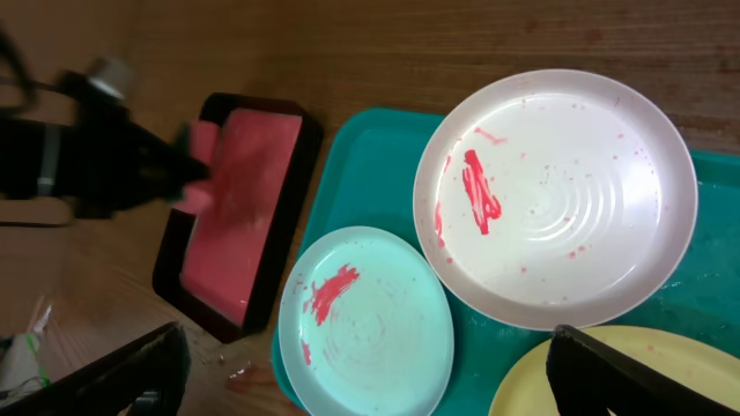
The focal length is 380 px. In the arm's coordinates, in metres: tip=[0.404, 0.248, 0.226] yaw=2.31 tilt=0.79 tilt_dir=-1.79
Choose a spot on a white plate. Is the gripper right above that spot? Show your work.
White plate: pixel (571, 146)
Where the gripper would land: (515, 302)
Offset right in the picture ≈ 0.047 m
Offset up in the picture ≈ 0.113 m
Picture right, in the arm's axes = (cos(yaw), sin(yaw)) = (cos(2.31), sin(2.31)) = (-0.674, 0.739)
Picture up, in the arm's axes = (-sin(yaw), cos(yaw)) = (-0.739, -0.674)
Move = offset right · picture right + offset up · picture up = 0.047 · (-0.674, 0.739) + 0.113 · (-0.739, -0.674) = (-0.115, -0.041) m
Goal = tip + move = (0.404, 0.248) + (-0.115, -0.041) = (0.289, 0.207) m
Length of the move = √((-0.115)² + (-0.041)²) = 0.122 m
Lined up (within 0.02 m)? 0.122 ≥ 0.02, so no
